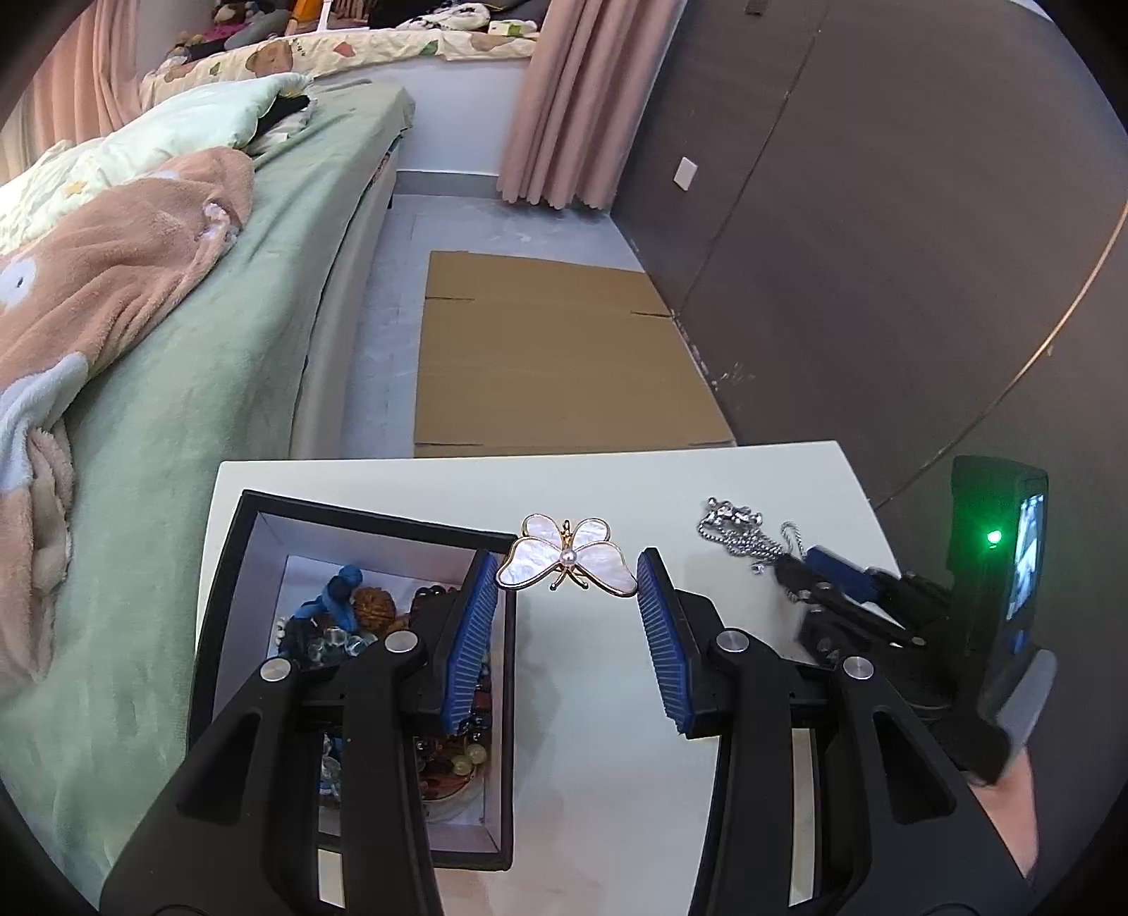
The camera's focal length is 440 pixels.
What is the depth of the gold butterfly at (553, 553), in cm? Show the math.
Physical size: about 3.6 cm
Endpoints: (510, 551), (623, 558)
Size in the image = sqrt((623 - 510)^2 + (558 - 551)^2) = 113 px
Depth = focal length * physical size / size in the image = 440 * 3.6 / 113 = 14.0 cm
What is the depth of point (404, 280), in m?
1.022
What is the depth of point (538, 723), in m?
0.161
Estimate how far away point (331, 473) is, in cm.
20.2
